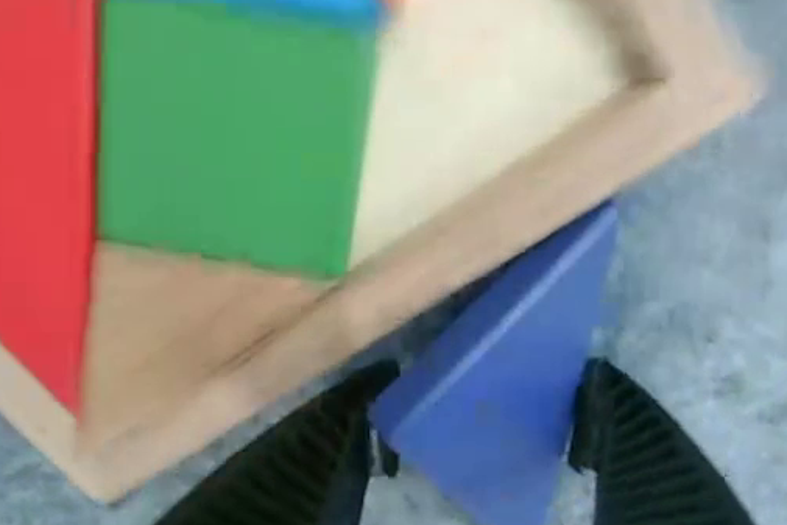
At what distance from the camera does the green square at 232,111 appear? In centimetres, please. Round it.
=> about 9 centimetres
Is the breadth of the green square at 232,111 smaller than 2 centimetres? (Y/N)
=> N
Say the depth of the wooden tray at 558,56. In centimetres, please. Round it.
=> about 9 centimetres
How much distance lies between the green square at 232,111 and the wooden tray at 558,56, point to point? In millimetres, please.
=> about 41 millimetres
